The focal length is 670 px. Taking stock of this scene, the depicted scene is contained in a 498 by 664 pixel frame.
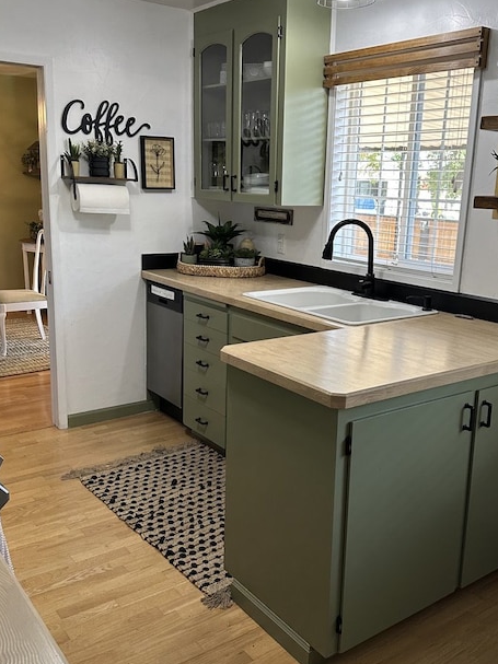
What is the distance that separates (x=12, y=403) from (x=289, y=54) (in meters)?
2.74

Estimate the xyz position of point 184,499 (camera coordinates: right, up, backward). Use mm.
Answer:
(-293, -765, -3080)

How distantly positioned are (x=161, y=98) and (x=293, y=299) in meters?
1.53

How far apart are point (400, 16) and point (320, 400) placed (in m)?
2.11

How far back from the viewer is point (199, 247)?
4.18 metres

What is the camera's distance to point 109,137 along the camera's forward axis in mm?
3812

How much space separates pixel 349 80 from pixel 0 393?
3.02m

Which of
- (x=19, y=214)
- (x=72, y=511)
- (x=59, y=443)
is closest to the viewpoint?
(x=72, y=511)

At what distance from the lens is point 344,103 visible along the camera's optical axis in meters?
3.39

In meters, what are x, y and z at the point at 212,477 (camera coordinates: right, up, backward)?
(-0.17, -0.71, -3.30)

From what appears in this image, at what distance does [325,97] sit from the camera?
3455mm

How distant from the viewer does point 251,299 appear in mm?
3205

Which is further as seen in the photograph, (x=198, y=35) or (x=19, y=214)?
(x=19, y=214)

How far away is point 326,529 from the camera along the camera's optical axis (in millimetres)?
1897

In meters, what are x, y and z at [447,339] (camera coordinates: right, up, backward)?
(0.74, -0.03, -2.44)

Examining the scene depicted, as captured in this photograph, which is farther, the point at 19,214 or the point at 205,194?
the point at 19,214

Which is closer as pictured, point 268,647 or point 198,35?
point 268,647

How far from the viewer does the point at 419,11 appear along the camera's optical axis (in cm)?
295

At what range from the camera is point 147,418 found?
13.6 ft

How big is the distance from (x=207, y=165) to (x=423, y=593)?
2.72 m

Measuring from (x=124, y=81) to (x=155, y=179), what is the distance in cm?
57

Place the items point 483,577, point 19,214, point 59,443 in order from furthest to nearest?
point 19,214
point 59,443
point 483,577

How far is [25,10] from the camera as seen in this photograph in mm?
3458
